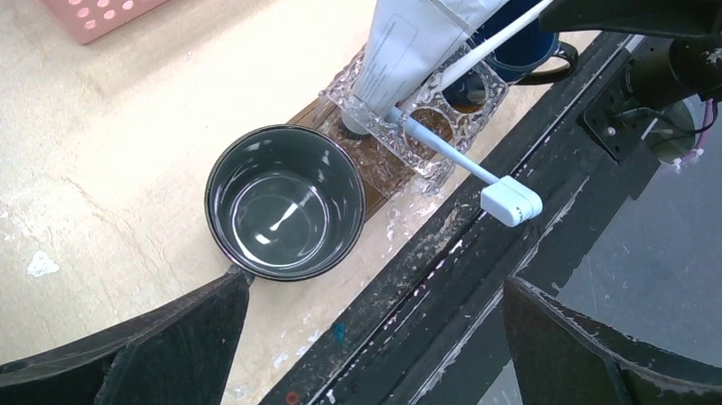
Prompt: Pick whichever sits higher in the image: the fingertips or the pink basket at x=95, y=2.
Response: the pink basket at x=95, y=2

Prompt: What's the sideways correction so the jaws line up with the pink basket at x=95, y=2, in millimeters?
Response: left by 197mm

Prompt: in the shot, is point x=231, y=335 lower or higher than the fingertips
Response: lower

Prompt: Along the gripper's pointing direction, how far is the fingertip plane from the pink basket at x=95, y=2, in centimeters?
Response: 21.9cm

